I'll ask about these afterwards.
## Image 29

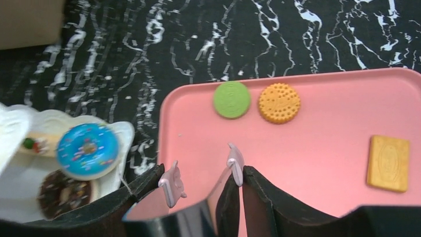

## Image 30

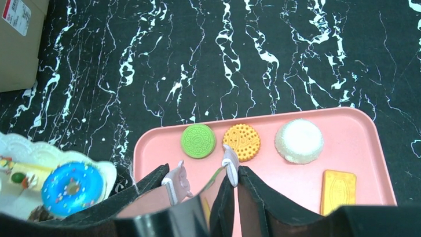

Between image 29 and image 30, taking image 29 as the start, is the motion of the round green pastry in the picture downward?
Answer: Yes
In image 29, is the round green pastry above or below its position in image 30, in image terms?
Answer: Above
